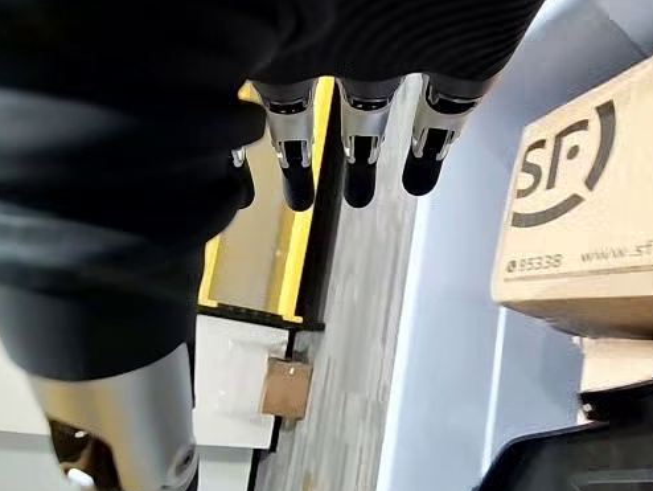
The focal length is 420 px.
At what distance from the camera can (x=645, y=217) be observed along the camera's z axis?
18.7 centimetres

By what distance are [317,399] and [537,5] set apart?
1.420 metres

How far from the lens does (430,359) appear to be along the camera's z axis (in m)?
0.305

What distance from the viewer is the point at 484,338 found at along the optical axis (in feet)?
1.024

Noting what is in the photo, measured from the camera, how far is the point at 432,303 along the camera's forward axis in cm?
31.3

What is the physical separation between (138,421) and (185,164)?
4.1cm

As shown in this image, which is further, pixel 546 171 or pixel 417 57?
pixel 546 171

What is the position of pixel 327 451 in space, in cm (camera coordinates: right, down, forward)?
(0.3, 63.6, 124.2)

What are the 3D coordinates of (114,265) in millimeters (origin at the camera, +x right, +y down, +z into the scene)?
(-26, 2, 51)

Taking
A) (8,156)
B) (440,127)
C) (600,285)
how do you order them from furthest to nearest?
(600,285), (440,127), (8,156)

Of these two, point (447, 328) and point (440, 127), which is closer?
point (440, 127)

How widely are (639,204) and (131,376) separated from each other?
22.1cm

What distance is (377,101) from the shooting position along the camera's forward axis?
0.433 ft

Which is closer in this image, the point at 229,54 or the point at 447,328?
the point at 229,54

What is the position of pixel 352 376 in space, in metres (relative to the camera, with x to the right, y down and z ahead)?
(0.079, 0.397, 1.228)

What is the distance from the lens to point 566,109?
0.244m

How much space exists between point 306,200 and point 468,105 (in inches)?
3.10

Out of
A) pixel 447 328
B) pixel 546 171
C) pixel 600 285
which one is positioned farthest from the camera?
pixel 447 328

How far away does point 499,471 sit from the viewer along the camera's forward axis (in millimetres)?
259

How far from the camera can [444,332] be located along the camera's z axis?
12.23 inches

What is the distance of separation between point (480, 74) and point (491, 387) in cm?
27.3

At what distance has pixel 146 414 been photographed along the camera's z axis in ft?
0.212
